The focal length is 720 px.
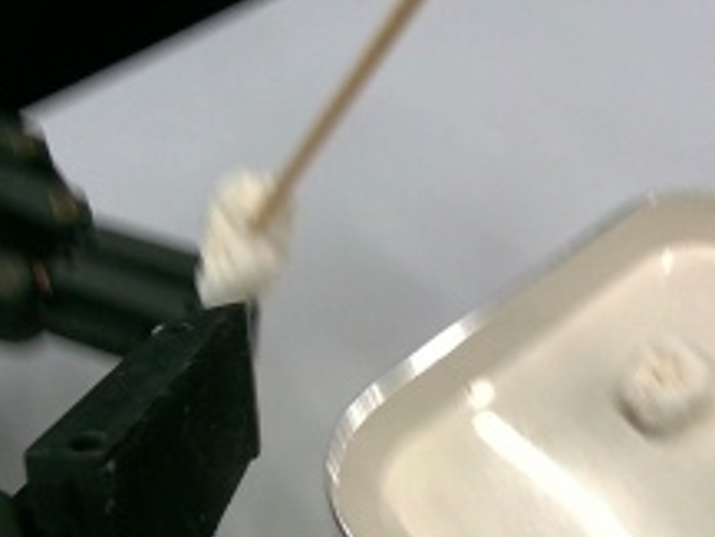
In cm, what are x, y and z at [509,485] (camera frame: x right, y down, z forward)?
(4.0, 5.7, 18.3)

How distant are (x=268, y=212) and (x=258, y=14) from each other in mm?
344

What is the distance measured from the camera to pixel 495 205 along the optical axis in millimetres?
264

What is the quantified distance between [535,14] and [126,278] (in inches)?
10.50

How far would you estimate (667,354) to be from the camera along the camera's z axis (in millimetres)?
179

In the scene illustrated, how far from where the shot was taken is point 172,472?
7.8cm

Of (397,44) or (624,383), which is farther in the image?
(397,44)

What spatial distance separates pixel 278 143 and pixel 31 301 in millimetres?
197

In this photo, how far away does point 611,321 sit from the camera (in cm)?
20.7

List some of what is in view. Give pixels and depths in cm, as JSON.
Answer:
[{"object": "tray", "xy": [423, 377], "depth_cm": 20.1}]

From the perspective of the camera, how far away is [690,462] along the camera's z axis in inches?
6.62

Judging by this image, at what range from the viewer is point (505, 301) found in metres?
0.206

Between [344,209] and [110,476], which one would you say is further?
[344,209]

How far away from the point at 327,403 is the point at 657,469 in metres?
0.102

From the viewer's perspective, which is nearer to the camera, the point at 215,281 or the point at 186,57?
the point at 215,281

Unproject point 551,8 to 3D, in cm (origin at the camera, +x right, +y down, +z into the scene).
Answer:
(9.7, -13.0, 35.2)

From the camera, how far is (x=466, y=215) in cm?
26.6

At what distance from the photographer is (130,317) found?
0.161m
